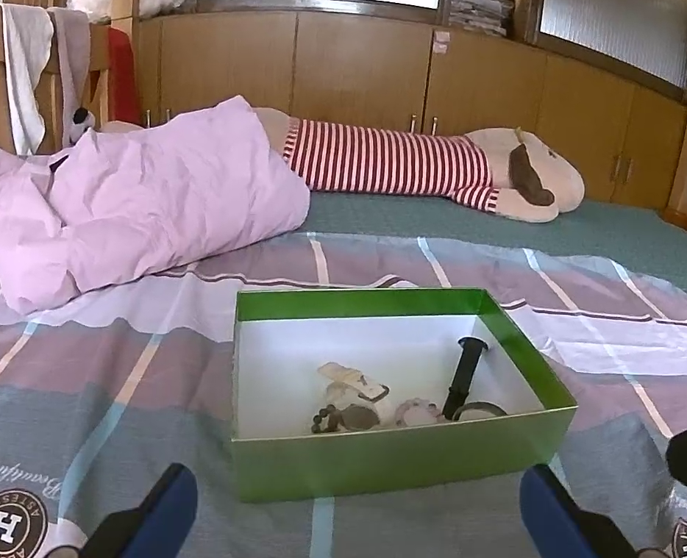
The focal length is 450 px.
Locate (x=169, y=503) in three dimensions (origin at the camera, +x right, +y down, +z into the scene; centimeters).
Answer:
(-4.2, 5.2, 9.2)

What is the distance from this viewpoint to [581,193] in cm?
113.0

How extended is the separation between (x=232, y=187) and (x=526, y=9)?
1.20m

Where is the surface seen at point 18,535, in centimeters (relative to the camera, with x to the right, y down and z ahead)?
(-25.4, 18.3, 23.6)

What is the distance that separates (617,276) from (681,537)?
60.2 centimetres

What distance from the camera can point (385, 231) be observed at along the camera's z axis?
0.86 metres

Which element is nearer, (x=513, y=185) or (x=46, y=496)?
(x=46, y=496)

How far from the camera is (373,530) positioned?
0.29 metres

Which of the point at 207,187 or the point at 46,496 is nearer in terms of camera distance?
the point at 46,496

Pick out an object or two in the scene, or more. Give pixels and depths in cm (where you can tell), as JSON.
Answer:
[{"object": "striped plush toy", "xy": [430, 167], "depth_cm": 108.3}, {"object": "green box", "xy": [393, 459], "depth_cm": 30.7}, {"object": "black watch strap", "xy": [462, 378], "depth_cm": 44.0}, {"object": "dark bead bracelet", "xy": [331, 417]}, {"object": "pale pink bracelet", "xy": [417, 412]}, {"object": "white watch", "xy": [351, 380], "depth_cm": 36.3}]

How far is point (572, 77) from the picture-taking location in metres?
1.23

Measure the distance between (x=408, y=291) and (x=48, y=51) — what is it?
780mm

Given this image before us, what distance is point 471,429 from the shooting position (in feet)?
1.00

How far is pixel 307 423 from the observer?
0.39 metres

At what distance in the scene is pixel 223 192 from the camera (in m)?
0.69

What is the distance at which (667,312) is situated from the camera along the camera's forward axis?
65.7 cm

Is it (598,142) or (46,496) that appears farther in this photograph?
(598,142)

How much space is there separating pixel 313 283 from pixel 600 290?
49.8 centimetres
